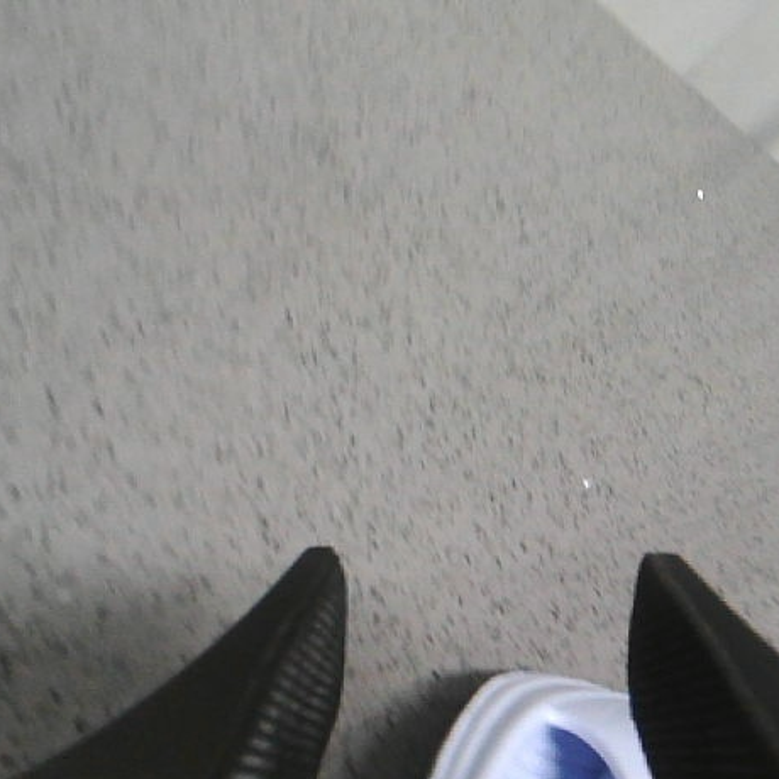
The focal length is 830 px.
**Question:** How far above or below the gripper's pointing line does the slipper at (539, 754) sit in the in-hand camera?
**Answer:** down 6.6 cm

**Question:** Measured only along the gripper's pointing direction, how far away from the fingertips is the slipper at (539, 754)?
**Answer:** 4.1 cm

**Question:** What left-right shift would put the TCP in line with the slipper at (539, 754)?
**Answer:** right 1.0 cm

